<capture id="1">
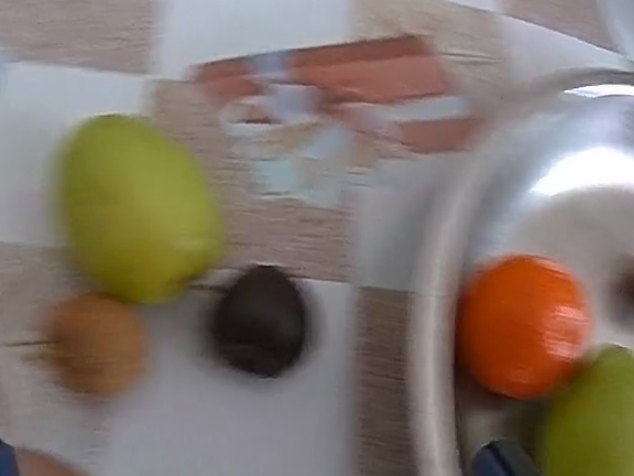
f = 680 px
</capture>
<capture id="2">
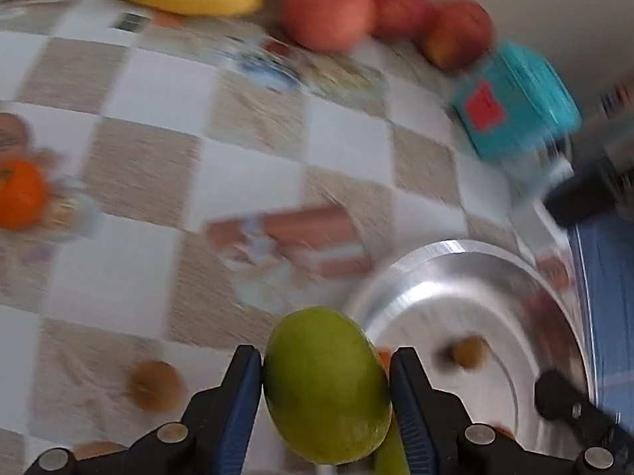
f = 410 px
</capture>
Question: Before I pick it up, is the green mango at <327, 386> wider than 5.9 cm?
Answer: no

